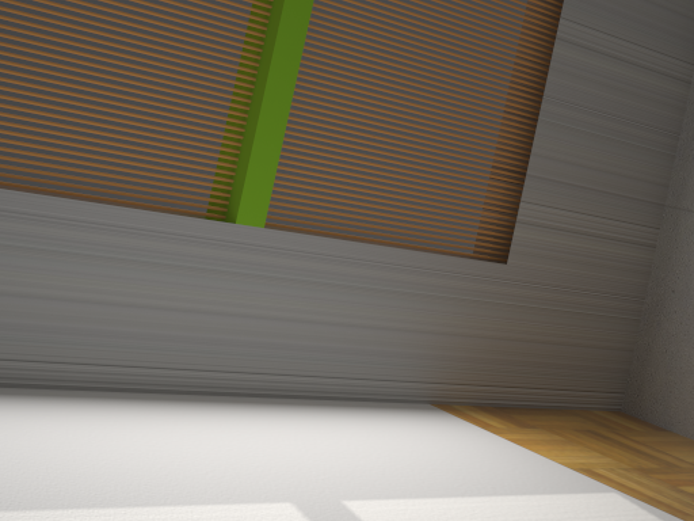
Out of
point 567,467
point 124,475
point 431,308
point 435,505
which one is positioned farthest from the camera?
point 431,308

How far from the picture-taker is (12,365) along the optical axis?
13.6 ft

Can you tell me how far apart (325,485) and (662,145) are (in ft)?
10.1

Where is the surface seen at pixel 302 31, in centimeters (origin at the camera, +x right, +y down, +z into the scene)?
(-17, -88, 457)

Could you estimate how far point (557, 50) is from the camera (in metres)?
5.48

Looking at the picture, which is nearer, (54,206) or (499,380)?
(54,206)

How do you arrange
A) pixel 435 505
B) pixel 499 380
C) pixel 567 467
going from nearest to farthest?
pixel 435 505 → pixel 567 467 → pixel 499 380

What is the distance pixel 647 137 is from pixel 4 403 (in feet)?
11.5

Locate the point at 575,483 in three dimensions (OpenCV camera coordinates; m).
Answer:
(0.85, 0.82, 4.58)

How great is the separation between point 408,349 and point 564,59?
153cm

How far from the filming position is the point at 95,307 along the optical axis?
4285 millimetres

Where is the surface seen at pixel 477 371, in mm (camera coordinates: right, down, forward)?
(601, 500, 5583)

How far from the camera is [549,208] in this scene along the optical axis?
5664 mm

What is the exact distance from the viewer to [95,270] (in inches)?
167

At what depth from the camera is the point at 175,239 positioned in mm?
4424

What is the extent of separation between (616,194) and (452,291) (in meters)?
1.14

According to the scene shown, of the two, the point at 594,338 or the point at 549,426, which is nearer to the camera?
the point at 549,426

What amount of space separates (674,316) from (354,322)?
6.36ft

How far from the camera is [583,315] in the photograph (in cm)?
598

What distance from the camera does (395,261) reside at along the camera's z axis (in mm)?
5125

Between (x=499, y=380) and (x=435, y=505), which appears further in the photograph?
(x=499, y=380)

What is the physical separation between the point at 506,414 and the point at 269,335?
136 cm

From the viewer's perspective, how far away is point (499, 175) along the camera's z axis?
18.8ft
